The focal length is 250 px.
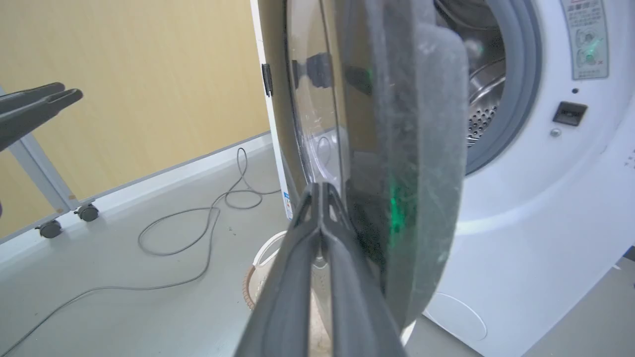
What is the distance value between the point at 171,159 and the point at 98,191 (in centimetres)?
27.0

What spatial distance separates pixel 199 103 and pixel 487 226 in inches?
40.78

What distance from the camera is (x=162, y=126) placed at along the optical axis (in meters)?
0.928

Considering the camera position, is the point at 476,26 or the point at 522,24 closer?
the point at 522,24

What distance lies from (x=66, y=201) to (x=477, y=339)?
125.3 centimetres

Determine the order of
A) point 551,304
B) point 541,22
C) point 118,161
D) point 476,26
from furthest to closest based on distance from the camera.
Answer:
point 118,161 → point 551,304 → point 476,26 → point 541,22

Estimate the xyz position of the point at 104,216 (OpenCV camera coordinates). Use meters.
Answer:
(-0.808, 0.148, 0.905)

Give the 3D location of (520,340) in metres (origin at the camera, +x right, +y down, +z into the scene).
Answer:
(0.337, 0.270, 0.384)

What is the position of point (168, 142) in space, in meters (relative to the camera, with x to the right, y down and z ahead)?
(-0.589, -0.141, 0.967)

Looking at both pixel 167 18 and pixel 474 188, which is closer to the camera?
pixel 474 188

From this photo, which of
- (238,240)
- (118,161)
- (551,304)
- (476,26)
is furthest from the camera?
(118,161)

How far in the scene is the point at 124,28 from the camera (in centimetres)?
72.5

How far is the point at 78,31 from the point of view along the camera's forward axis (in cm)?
66.0

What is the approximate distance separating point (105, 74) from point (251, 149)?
0.635 metres

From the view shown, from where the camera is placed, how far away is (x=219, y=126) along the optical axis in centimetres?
108.7

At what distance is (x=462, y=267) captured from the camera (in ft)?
1.305

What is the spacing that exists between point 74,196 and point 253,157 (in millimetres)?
689

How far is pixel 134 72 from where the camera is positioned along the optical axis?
79.4 cm

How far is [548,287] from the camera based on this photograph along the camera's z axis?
0.313 m

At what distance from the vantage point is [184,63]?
88.8 centimetres

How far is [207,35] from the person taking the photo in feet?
2.957

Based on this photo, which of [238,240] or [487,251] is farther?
[238,240]

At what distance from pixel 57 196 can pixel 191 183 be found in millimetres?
434
